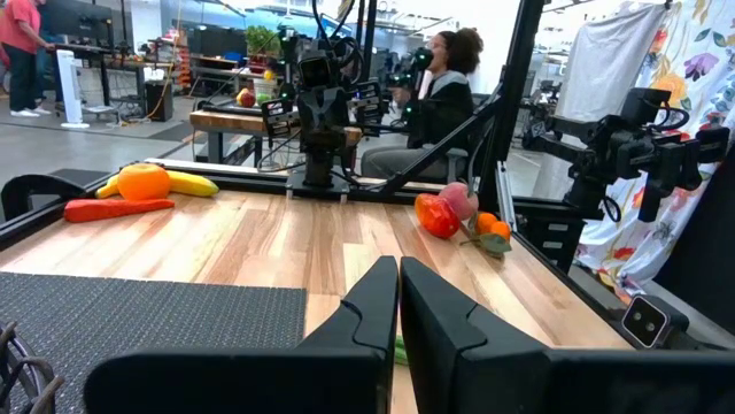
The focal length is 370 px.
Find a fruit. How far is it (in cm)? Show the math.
Pixel: (440, 222)
Opposite edges: (421, 194), (449, 235)
Span in the image = sqrt((449 - 421)^2 + (235 - 194)^2) = 50 px
True span: about 8.6 cm
Depth = focal length * true span / span in the image = 370 * 8.6 / 50 = 63.6 cm
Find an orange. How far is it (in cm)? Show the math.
Pixel: (144, 182)
Opposite edges: (144, 163), (144, 199)
Span in the image = 199 - 163 = 36 px
True span: about 6.1 cm
Depth = focal length * true span / span in the image = 370 * 6.1 / 36 = 62.7 cm
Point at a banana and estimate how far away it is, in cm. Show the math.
Pixel: (190, 184)
Opposite edges: (170, 180), (218, 189)
Span in the image = sqrt((218 - 170)^2 + (189 - 180)^2) = 49 px
True span: about 8.3 cm
Depth = focal length * true span / span in the image = 370 * 8.3 / 49 = 62.7 cm
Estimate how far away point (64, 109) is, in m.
4.514
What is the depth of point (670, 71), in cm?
222.4
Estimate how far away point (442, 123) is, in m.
1.867
